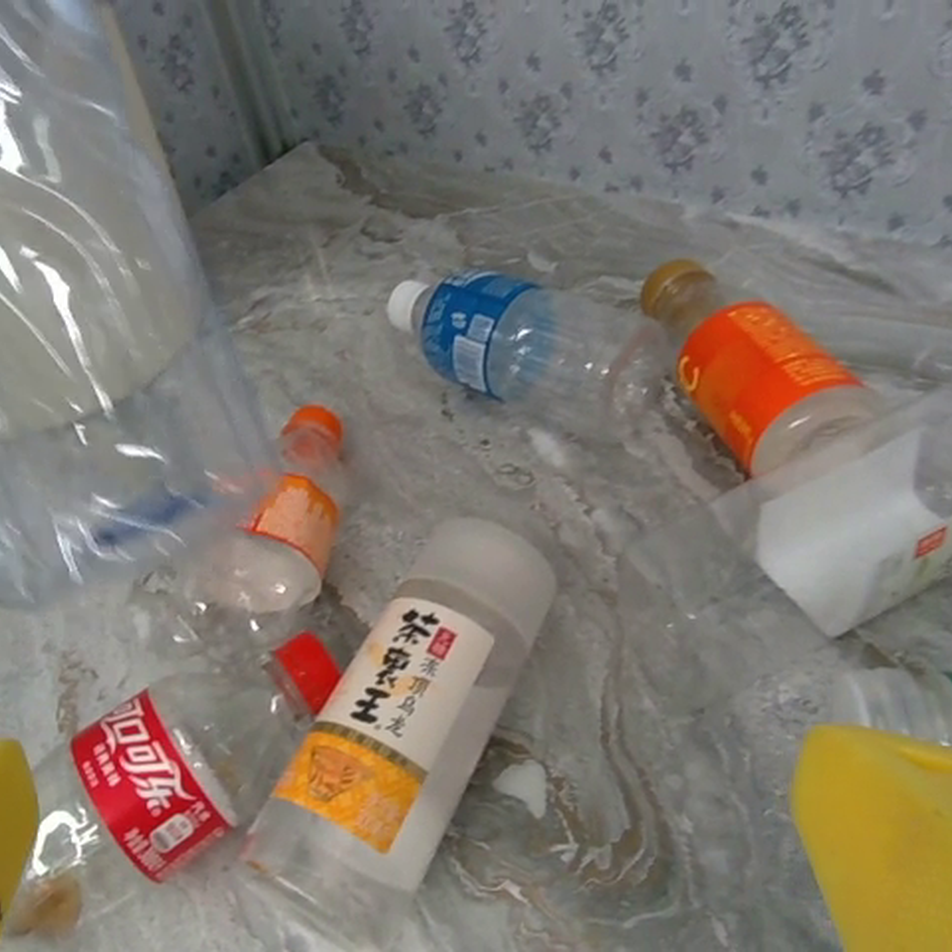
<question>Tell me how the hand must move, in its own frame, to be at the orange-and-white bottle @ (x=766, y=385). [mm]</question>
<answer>Right 153 mm / down 32 mm / forward 242 mm.</answer>
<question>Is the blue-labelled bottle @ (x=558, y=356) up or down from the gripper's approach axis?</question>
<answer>Down.</answer>
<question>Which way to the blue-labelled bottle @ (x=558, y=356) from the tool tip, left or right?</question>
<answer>Right.</answer>
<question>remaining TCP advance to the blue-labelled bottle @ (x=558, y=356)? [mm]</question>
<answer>294 mm.</answer>
